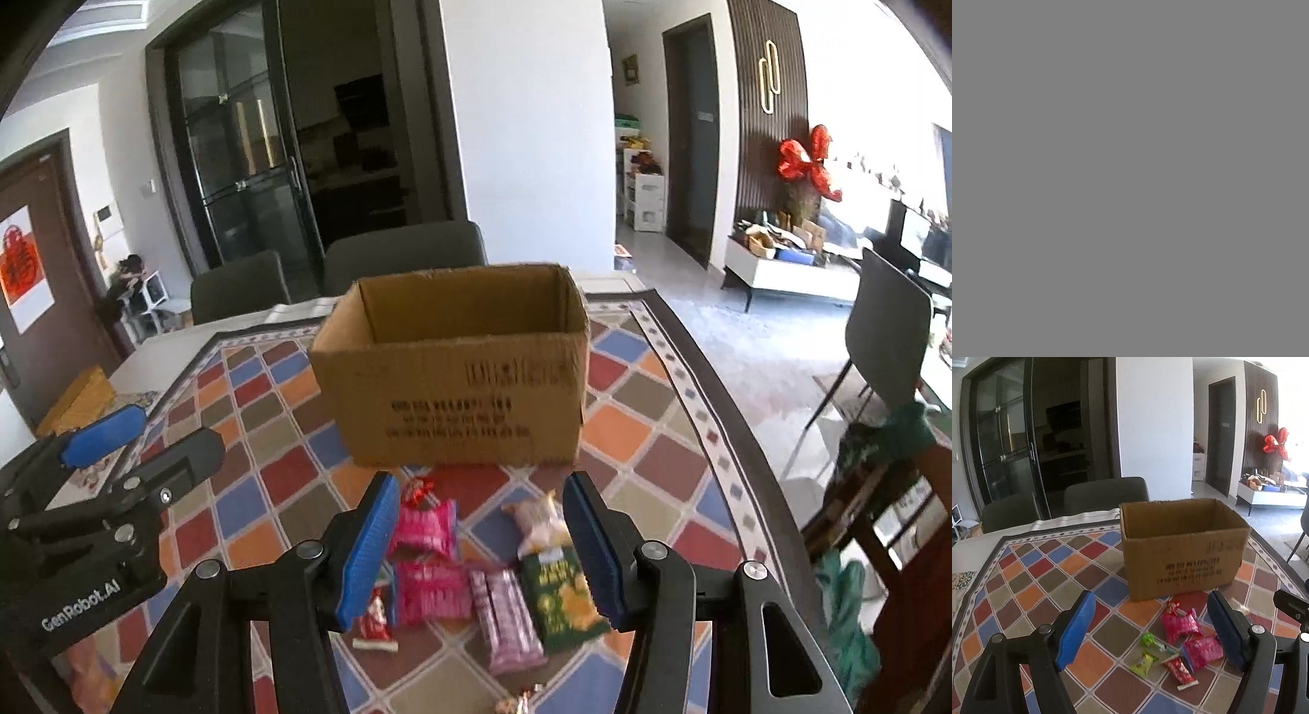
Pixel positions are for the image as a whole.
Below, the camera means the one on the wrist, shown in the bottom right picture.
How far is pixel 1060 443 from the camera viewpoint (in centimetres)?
295.9

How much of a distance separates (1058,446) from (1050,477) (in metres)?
0.61

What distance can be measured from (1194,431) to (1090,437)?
117.39 inches

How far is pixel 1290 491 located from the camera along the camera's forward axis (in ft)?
6.47

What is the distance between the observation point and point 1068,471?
10.066 feet

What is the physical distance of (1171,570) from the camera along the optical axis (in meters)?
0.31

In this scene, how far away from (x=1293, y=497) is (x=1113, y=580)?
3.07 metres

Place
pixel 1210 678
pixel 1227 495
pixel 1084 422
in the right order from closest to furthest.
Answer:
1. pixel 1210 678
2. pixel 1084 422
3. pixel 1227 495

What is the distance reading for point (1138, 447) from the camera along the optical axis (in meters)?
1.30

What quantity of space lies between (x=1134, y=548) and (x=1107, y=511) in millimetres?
484

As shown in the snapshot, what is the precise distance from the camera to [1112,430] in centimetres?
121.4

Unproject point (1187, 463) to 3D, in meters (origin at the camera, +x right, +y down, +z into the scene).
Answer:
(0.469, -0.617, 1.399)

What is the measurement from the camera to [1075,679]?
22.1 cm

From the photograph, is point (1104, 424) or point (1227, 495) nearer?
point (1104, 424)

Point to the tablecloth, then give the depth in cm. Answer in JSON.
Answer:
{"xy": [1034, 580], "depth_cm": 42.9}

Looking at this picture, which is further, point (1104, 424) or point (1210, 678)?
point (1104, 424)

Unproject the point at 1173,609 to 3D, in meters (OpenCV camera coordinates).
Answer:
(0.077, 0.138, 0.312)

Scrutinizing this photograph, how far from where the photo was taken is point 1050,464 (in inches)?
117.05
